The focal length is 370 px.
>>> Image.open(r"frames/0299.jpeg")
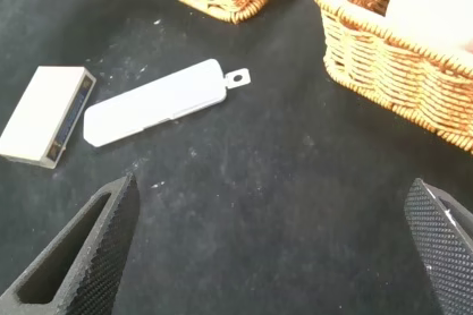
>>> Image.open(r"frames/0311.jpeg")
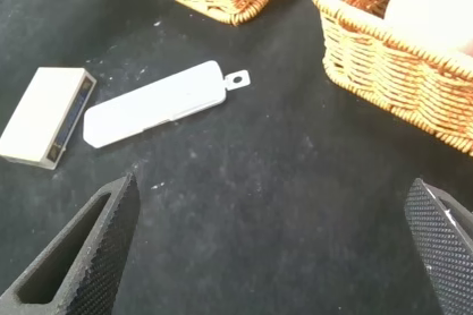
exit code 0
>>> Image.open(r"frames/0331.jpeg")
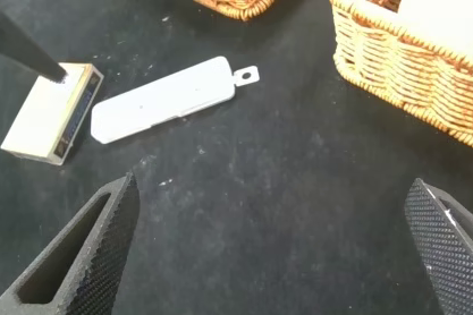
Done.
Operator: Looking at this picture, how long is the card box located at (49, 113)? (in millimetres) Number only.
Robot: 99
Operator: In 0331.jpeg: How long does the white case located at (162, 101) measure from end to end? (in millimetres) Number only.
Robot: 130
